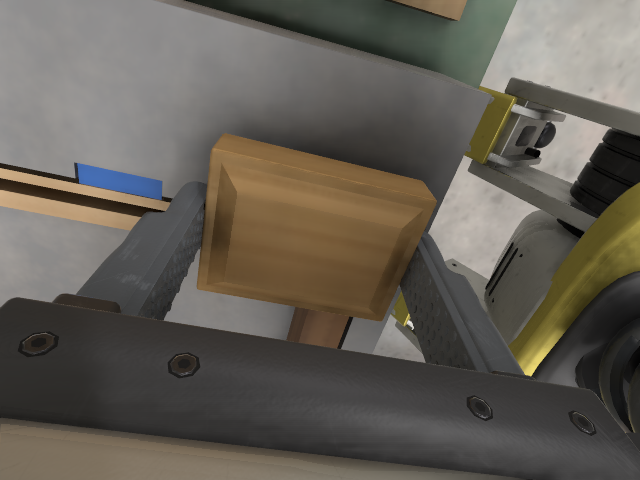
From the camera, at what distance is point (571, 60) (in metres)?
0.937

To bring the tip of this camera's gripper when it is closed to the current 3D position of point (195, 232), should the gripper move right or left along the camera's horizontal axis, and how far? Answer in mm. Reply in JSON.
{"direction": "left", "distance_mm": 38}

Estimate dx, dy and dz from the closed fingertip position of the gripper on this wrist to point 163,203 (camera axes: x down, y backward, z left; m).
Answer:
(-0.012, -0.018, 0.069)

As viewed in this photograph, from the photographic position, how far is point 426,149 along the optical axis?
160 mm

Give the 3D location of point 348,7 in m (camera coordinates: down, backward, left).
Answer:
(-0.121, -0.190, -0.015)

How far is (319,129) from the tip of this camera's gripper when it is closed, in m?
0.042

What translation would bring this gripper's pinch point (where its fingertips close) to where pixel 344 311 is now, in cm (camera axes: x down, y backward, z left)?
(3.5, -0.3, -1.5)

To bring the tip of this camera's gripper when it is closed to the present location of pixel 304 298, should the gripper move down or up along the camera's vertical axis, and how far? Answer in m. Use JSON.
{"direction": "down", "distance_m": 0.029}

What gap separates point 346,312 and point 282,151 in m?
0.071

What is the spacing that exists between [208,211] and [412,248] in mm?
77

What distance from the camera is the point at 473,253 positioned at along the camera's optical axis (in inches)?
48.82

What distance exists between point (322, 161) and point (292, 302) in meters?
0.059

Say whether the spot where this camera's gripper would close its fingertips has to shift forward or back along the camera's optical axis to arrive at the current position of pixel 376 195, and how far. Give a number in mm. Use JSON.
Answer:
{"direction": "back", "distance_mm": 25}

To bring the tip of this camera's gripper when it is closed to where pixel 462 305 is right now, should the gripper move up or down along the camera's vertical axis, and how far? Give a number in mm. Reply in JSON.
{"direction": "down", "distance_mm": 25}

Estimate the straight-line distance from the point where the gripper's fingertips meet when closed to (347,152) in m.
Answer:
0.038

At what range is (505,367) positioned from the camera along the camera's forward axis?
3.66 inches

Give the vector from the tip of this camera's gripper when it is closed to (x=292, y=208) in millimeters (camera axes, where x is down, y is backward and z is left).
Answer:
(-6, 29, 5)

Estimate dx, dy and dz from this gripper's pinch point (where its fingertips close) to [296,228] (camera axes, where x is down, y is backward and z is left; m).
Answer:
(0.001, 0.025, 0.004)

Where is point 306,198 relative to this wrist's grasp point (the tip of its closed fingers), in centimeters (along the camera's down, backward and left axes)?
(-0.9, 2.8, 0.0)

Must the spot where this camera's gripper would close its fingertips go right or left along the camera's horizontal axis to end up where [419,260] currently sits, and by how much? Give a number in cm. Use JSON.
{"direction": "right", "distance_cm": 4.2}
